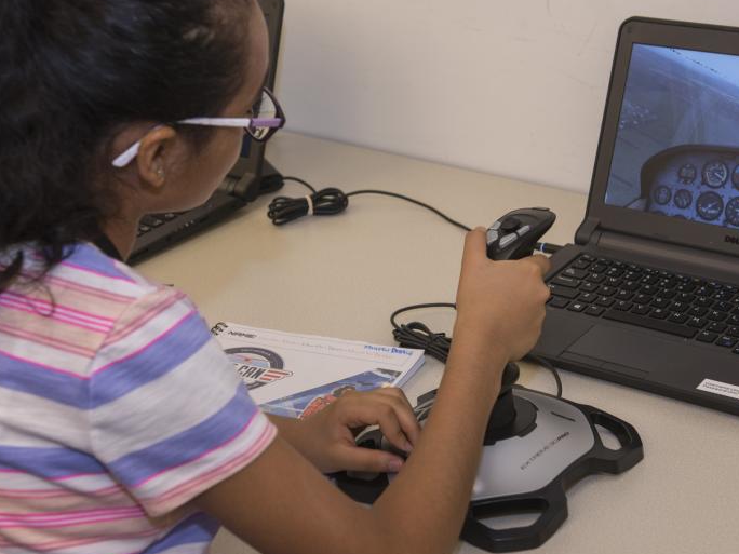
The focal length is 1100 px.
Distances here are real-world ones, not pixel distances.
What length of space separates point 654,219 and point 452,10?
46 centimetres

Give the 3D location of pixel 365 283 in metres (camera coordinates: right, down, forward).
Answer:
(0.00, 0.01, 1.26)

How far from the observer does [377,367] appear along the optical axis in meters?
1.07

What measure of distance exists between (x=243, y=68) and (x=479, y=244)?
288 mm

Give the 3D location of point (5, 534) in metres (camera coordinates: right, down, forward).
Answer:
(-0.23, 0.16, 0.71)

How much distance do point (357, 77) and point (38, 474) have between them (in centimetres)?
107

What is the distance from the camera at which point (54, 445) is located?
682mm

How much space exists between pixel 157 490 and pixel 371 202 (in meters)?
0.86

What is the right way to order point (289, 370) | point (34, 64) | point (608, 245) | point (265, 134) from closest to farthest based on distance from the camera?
point (34, 64) < point (265, 134) < point (289, 370) < point (608, 245)

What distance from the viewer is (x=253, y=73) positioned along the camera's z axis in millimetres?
779

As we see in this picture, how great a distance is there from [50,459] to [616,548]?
0.41 meters

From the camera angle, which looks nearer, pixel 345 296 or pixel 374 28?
pixel 345 296

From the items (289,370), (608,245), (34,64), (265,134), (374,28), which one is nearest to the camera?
(34,64)

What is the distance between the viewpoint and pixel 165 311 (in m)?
0.67

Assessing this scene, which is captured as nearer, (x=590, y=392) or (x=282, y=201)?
(x=590, y=392)

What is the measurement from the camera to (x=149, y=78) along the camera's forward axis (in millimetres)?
692

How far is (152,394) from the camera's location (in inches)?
25.8

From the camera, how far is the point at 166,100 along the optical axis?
2.34 ft

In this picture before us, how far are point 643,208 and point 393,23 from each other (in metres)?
0.52

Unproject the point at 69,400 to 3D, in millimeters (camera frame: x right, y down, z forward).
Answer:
(-178, 73, 661)

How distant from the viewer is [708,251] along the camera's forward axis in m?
1.22

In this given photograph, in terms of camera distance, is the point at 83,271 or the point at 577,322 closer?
the point at 83,271

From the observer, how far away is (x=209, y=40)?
722 mm
